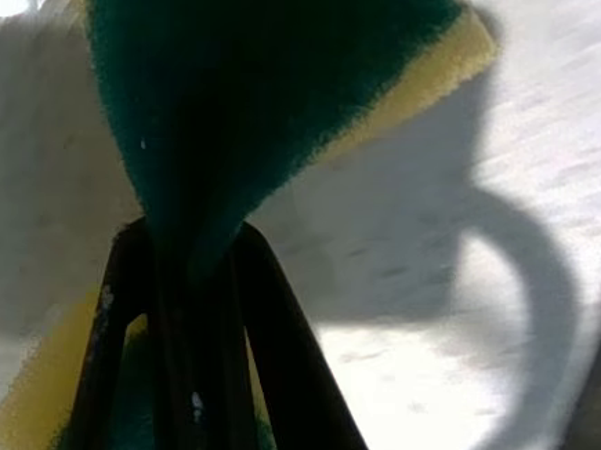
(1) Is the surface at (x=553, y=315) further away from the camera than the surface at (x=28, y=28)?
Solution: yes
(2) How far from the camera would you say the surface at (x=49, y=316) is?
Solution: roughly 16.7 cm
(3) what is distance of the surface at (x=452, y=171) to the camera
Solution: roughly 17.6 cm
(4) Please report the distance between the lens and the surface at (x=373, y=278).
Solution: roughly 18.1 cm
(5) Need depth of the surface at (x=492, y=236) from the camera.
Solution: roughly 18.4 cm
(6) depth of the surface at (x=417, y=333)
Solution: roughly 18.8 cm
(7) need distance the surface at (x=553, y=315) to the surface at (x=417, y=333)
Solution: roughly 2.7 cm
(8) Compute the norm of the vector from the surface at (x=492, y=236) to the surface at (x=28, y=28).
Solution: roughly 9.6 cm
